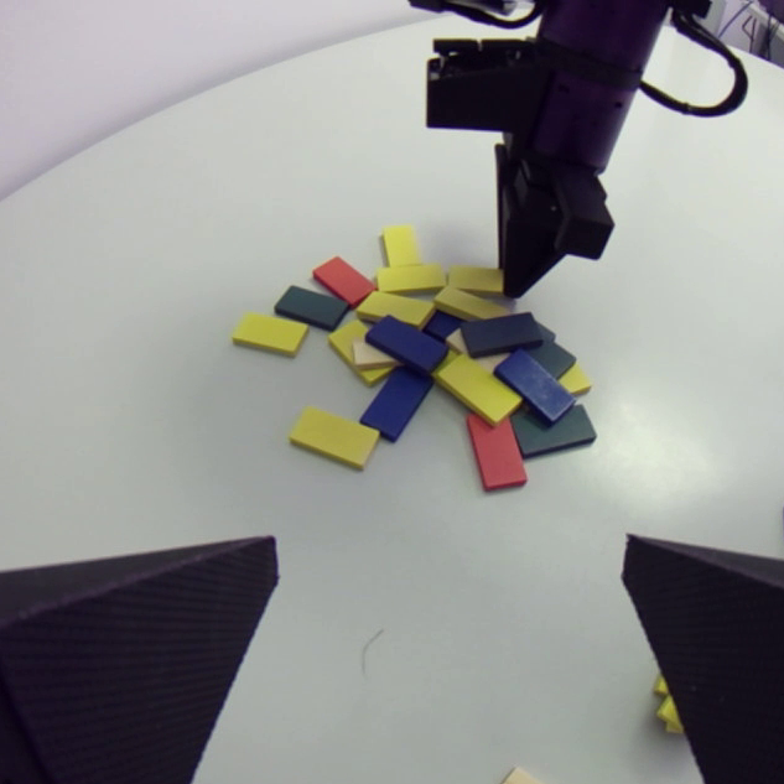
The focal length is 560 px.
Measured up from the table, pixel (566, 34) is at 6.6 inches.
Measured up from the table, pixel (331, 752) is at 0.0 inches.
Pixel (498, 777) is 0.0 inches above the table.
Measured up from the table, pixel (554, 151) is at 4.3 inches.
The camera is 9.7 inches above the table.
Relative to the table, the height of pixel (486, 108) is 5.0 inches.
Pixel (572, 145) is 4.5 inches above the table.
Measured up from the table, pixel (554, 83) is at 5.6 inches.
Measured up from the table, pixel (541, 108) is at 5.1 inches.
